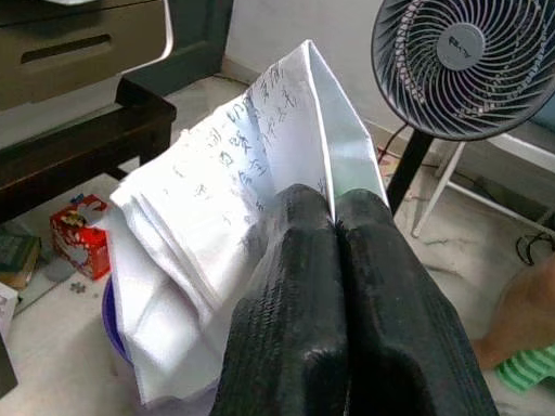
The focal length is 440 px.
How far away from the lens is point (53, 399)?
2.662 ft

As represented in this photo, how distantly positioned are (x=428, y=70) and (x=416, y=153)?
21.6 centimetres

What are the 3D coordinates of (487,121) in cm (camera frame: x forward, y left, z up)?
(59.3, -29.2, 12.0)

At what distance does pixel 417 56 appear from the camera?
61.9 cm

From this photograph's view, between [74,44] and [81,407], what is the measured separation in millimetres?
636

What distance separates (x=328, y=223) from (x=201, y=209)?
57 mm

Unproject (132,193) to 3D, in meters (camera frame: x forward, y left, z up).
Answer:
(0.125, 0.041, 0.004)

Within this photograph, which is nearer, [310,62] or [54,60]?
[310,62]

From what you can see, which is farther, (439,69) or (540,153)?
(540,153)

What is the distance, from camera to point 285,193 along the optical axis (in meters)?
0.099

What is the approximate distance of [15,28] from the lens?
0.455m

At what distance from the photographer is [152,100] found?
79.0 cm

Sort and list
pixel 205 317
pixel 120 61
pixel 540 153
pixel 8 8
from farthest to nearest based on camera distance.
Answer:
pixel 540 153
pixel 120 61
pixel 8 8
pixel 205 317

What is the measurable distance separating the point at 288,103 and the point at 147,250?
0.056 meters

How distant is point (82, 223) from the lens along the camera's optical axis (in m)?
0.958

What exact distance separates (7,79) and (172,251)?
1.492ft

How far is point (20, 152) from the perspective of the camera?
0.601 m

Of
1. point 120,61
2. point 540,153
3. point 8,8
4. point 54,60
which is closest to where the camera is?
point 8,8

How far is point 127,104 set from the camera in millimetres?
765

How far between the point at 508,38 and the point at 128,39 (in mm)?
510

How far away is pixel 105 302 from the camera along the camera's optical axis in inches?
24.36

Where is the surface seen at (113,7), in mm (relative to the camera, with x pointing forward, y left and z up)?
(558, 212, 259)

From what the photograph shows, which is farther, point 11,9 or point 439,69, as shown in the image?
point 439,69
